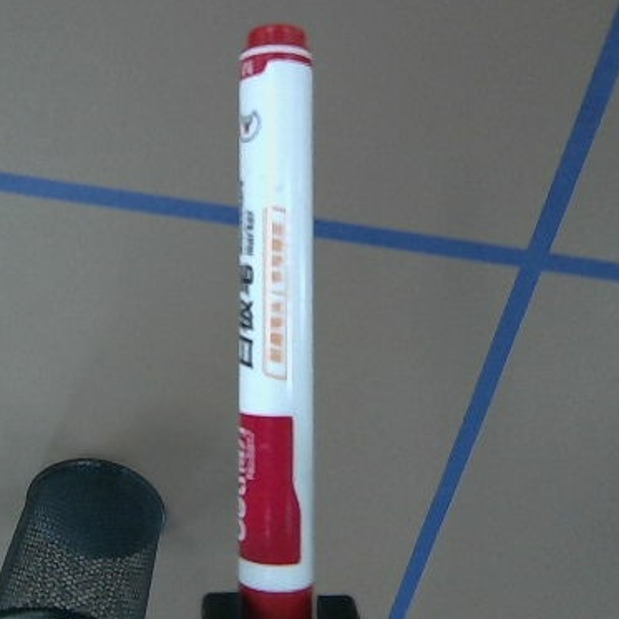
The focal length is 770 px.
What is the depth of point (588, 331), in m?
0.37
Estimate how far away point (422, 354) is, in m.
0.39
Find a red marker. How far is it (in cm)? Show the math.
Location: (276, 462)
Edge pixels: (239, 321), (311, 321)
Size in the image = 311 - 239 = 72 px
Physical size ~ 1.3 cm
Distance = focal length * physical size / size in the image = 770 * 1.3 / 72 = 13.9 cm
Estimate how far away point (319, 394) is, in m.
0.40
